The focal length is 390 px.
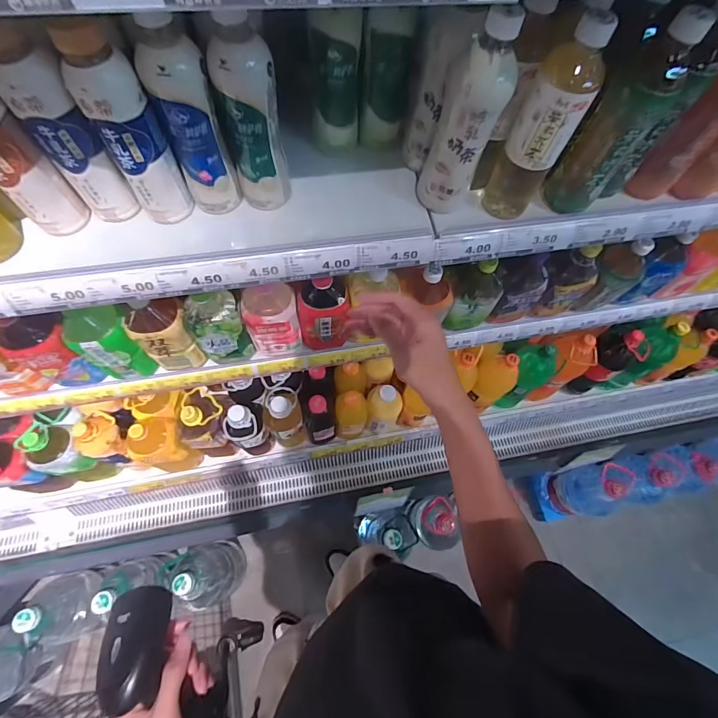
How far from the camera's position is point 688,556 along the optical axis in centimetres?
140.0

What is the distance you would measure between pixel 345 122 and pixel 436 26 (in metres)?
0.156

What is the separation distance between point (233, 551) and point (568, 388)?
3.826 ft

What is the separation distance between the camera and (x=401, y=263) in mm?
512

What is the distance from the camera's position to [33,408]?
2.377 feet

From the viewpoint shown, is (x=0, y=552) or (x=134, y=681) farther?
(x=0, y=552)

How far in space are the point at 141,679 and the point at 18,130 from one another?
0.525 meters

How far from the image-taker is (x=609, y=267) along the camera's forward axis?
2.248 feet

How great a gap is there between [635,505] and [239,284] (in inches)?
59.48

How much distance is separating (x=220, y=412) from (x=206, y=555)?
1.593 ft

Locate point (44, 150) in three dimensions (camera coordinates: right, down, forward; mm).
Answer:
(-324, -216, 390)

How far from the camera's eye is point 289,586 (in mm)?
1311

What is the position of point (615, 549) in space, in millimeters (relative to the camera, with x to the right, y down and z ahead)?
(947, 700, 1449)

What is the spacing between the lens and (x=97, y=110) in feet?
1.129

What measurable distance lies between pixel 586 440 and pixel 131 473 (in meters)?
1.322

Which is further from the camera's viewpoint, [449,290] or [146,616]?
[449,290]

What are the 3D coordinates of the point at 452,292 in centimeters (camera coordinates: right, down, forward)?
(16.6, -12.1, 68.4)

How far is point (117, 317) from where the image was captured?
0.606 metres

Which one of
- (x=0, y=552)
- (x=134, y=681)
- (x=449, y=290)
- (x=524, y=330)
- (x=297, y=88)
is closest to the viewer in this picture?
(x=134, y=681)

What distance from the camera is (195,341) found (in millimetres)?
677

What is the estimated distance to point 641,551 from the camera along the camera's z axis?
55.44 inches

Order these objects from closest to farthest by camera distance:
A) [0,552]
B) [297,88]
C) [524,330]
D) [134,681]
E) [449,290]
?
[134,681] → [297,88] → [449,290] → [524,330] → [0,552]

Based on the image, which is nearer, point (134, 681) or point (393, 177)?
point (134, 681)
